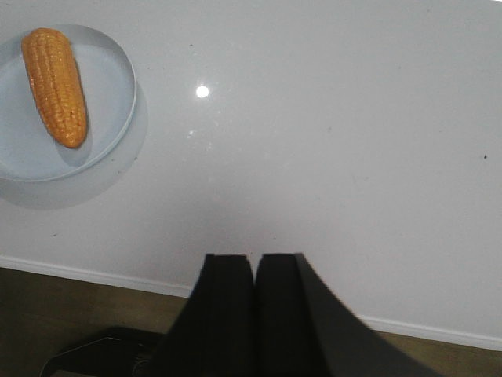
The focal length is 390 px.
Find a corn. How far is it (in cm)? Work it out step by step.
Pixel: (48, 55)
Endpoints: (41, 28), (71, 147)
Size in pixels = √((71 - 41)² + (147 - 28)²) = 123 px
Physical size ≈ 12.7 cm
Distance from the camera = focal length · physical size / size in pixels = 390 · 12.7 / 123 = 40.3 cm
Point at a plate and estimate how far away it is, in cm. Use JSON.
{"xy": [32, 157], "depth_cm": 39.7}
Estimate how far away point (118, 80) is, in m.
0.426
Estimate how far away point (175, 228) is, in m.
0.370
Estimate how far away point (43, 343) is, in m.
0.897
